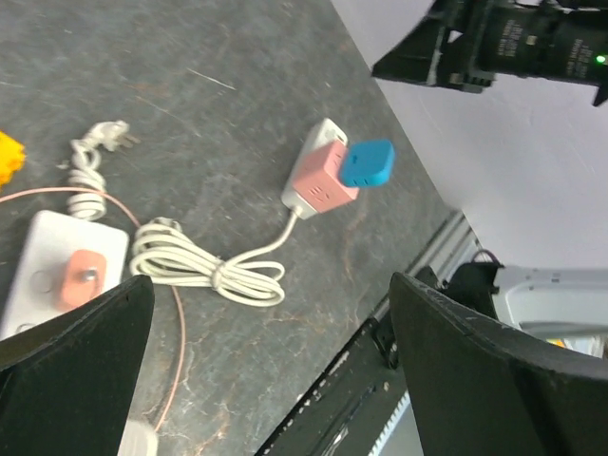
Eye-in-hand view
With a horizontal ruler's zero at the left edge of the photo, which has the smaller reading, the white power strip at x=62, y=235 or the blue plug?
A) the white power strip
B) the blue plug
A) the white power strip
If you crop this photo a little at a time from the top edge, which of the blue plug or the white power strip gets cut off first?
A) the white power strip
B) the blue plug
B) the blue plug
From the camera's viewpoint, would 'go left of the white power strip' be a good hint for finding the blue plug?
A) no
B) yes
A) no
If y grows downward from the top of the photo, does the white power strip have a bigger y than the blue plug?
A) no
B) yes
B) yes
